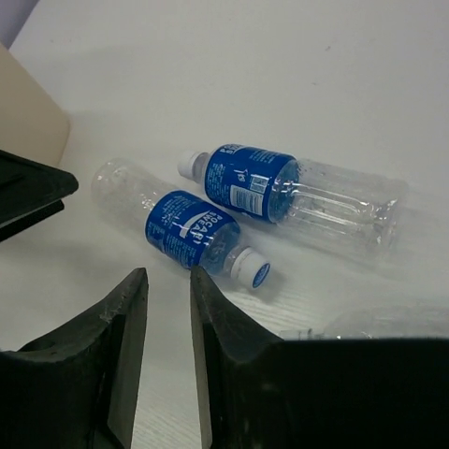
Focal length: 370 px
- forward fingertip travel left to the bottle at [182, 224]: 127 millimeters
